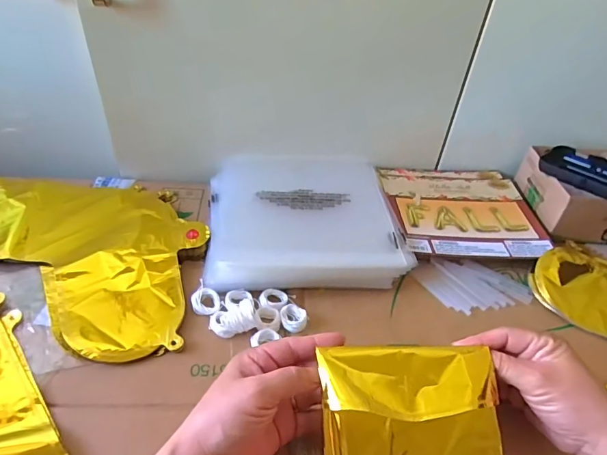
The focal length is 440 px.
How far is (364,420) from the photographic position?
0.329 m

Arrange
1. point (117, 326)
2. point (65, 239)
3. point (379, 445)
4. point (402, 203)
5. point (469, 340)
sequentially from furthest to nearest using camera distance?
point (402, 203)
point (65, 239)
point (117, 326)
point (469, 340)
point (379, 445)

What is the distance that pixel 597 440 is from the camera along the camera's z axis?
31.2 cm

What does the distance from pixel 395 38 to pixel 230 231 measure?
0.424m

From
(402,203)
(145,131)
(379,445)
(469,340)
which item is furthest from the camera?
(145,131)

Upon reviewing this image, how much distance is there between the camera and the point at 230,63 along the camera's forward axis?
718mm

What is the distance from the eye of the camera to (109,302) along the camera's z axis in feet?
1.438

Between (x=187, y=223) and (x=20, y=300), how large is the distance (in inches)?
7.33

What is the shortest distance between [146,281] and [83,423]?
15.0 centimetres

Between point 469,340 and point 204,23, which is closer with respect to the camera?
point 469,340

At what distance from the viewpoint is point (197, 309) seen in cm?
44.4

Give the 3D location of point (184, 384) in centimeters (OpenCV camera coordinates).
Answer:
(-10.5, 13.9, 38.9)

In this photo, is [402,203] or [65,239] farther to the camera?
[402,203]

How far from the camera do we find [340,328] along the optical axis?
1.459ft

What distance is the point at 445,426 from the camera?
336mm

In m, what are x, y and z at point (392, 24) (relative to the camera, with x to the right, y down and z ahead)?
(0.140, -0.318, 0.688)

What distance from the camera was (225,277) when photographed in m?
0.459

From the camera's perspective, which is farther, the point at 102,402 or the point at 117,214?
the point at 117,214

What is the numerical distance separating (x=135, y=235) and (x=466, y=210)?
0.421 m

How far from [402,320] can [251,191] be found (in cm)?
24.6

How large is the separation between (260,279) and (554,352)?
279mm

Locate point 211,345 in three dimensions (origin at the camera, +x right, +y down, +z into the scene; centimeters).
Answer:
(-8.8, 11.3, 41.9)

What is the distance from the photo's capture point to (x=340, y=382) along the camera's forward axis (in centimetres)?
32.6
